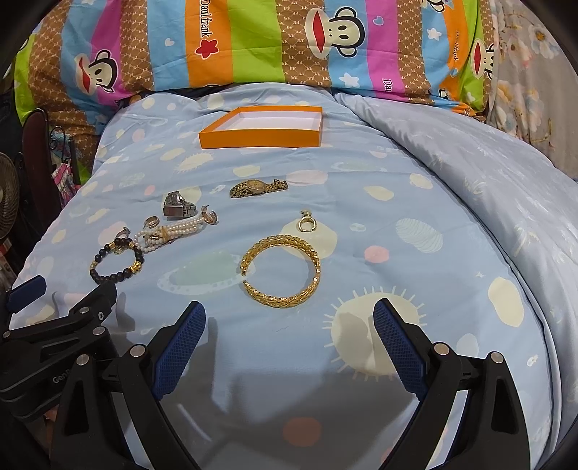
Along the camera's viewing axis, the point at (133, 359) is six centimetres out.
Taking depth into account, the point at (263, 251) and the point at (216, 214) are seven centimetres apart.
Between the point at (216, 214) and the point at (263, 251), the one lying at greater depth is the point at (216, 214).
